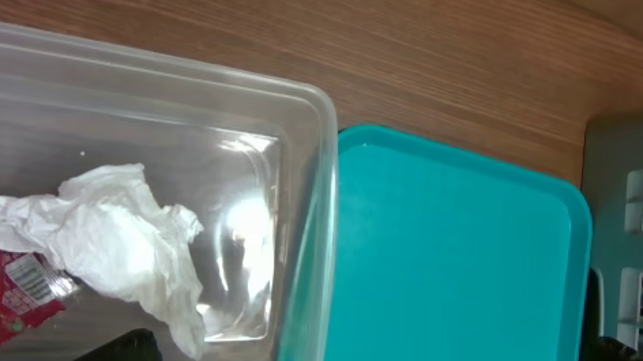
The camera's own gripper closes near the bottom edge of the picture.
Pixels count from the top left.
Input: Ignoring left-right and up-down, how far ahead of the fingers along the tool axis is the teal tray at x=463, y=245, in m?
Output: 0.285 metres
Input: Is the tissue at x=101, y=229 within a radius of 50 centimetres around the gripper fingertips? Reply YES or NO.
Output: YES
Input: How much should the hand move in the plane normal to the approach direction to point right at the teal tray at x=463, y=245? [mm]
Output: 85 millimetres to the right and 153 millimetres down
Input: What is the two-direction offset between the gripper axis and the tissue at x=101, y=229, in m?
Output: 0.159 metres to the left and 0.058 metres down
